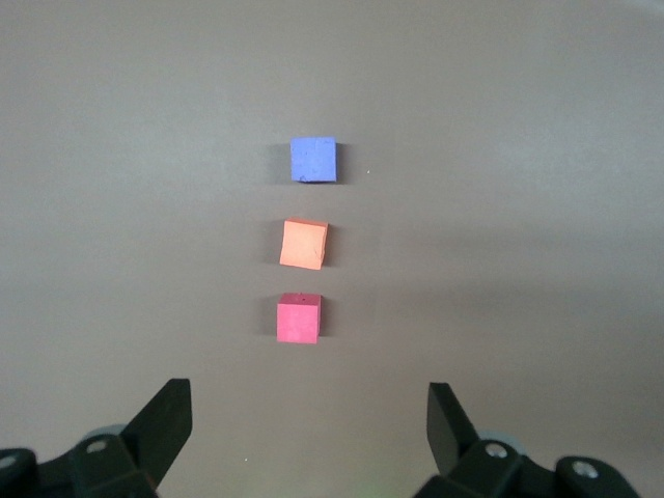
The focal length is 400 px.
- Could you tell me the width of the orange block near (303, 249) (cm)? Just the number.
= 6.0
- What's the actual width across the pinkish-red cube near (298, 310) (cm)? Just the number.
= 6.3
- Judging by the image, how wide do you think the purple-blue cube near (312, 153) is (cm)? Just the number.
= 6.0
